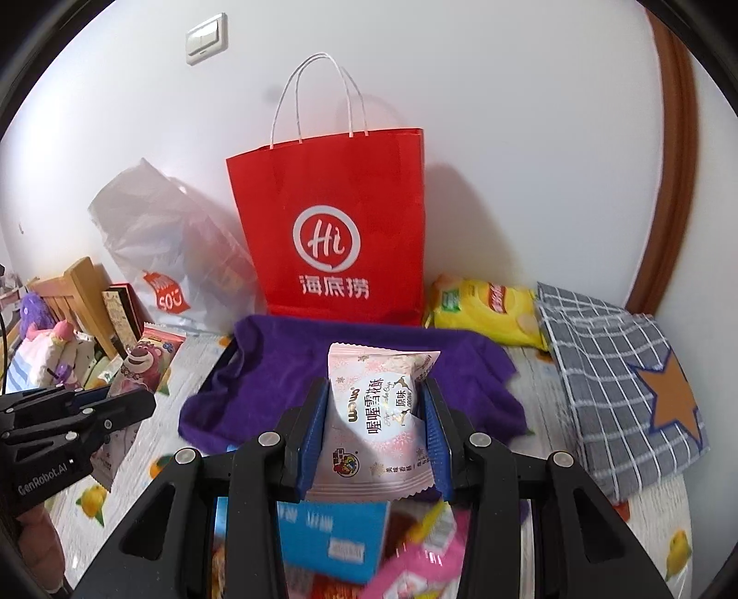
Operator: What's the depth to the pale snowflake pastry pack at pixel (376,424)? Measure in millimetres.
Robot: 93 millimetres
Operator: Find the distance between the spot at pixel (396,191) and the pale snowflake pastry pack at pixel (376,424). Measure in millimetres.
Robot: 236 millimetres
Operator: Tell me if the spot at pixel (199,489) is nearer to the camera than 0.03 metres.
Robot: no
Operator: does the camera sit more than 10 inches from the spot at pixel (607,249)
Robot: yes
